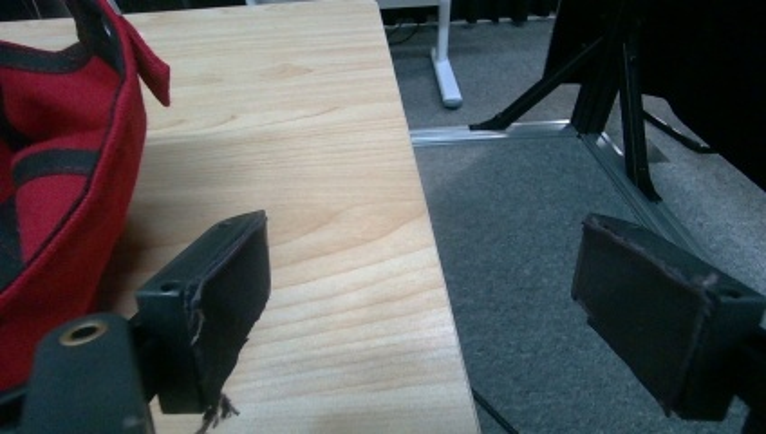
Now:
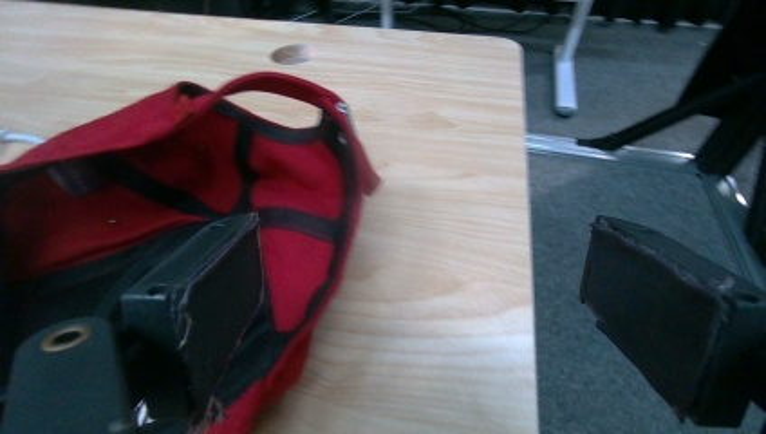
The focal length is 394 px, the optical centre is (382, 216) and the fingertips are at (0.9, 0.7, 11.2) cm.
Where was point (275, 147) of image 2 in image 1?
[32, 80]
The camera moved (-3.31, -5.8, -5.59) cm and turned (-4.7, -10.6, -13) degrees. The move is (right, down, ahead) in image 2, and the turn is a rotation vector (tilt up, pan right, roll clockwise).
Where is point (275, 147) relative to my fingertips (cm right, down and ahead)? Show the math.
Same point in image 1: (32, 80)
Lens distortion: small
Corrected for the turn = (32, 80) rotated by (4.7, 10.6, 13) degrees = (172, 1)
Parallax in y = 1 − 147 = -146 px
Pixels from centre = 1 − 216 = -215 px
Depth = (focal length × move down − pixels from centre × move ahead) ÷ parallax = (394 × (-5.8) − (-215) × (-5.59)) ÷ (-146) = (-2285.2 − 1201.85) ÷ (-146) = -3487.05 ÷ (-146) = 23.9 cm
Right of the camera = (x − centre x) × depth ÷ focal length = (275 − 382) × 23.9 ÷ 394 = -6.5 cm
Down from the camera = (y − centre y) × depth ÷ focal length = (147 − 216) × 23.9 ÷ 394 = -4.2 cm
From the fingertips = (right, down, depth) − fingertips = (-6.5, -4.2, 23.9) − (0.9, 0.7, 11.2) = (-7.4, -4.9, 12.7) cm
Is that point where the fingertips would close? no
